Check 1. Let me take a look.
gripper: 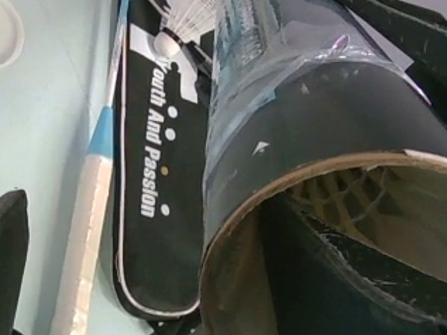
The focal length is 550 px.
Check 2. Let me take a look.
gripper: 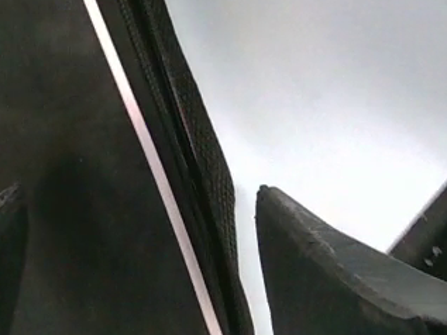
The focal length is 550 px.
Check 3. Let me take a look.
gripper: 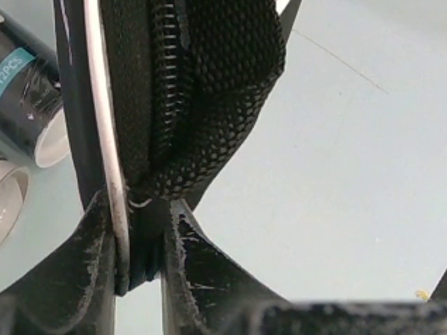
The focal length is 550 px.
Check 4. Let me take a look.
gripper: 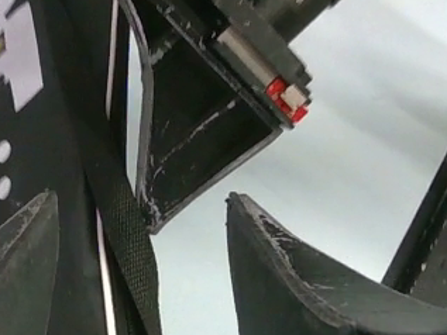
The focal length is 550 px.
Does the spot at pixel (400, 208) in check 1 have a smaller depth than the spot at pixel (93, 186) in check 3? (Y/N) N
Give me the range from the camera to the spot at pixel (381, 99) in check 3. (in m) 0.419 m
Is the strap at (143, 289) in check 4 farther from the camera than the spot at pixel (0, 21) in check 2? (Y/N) Y
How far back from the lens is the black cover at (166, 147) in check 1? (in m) 0.534 m
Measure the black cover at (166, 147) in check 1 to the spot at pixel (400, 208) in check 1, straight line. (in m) 0.388 m
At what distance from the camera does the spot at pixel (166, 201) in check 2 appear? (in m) 0.152 m
